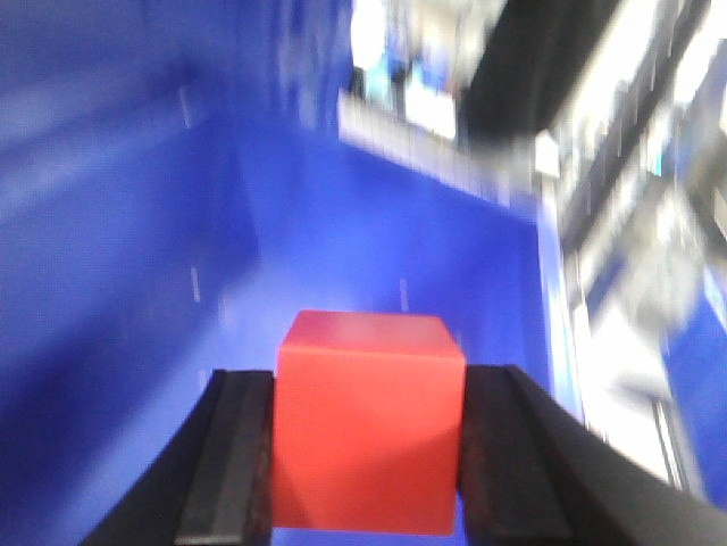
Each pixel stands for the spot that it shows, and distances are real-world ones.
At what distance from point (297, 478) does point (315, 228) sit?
0.473 meters

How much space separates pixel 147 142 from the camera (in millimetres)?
464

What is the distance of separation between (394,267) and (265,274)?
0.467 feet

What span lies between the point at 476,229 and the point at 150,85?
336 millimetres

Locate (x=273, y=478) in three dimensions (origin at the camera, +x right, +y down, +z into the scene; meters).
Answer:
(-0.017, 0.041, 0.103)

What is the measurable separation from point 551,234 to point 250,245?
30.2cm

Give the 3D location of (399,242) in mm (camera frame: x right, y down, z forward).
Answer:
(34, -11, 560)

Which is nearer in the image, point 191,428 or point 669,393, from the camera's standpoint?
point 191,428

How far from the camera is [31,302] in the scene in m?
0.382

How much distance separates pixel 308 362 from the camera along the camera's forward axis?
0.102m

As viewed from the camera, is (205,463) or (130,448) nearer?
(205,463)

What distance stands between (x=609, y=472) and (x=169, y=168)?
1.560ft

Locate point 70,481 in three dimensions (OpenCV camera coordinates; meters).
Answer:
(-0.194, 0.151, 0.374)

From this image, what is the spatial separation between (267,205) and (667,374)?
2.667 ft

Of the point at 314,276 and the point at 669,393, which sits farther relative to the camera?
the point at 669,393

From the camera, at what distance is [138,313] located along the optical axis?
499 mm

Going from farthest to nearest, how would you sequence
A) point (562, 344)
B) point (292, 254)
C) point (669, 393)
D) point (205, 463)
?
point (669, 393) > point (292, 254) > point (562, 344) > point (205, 463)

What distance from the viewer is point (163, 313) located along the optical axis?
0.522 metres

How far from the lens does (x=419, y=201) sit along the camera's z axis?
53.8 cm

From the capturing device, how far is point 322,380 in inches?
4.01

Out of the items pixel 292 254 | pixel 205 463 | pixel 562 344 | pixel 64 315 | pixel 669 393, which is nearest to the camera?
pixel 205 463

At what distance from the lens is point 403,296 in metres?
0.581

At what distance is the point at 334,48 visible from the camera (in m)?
0.667
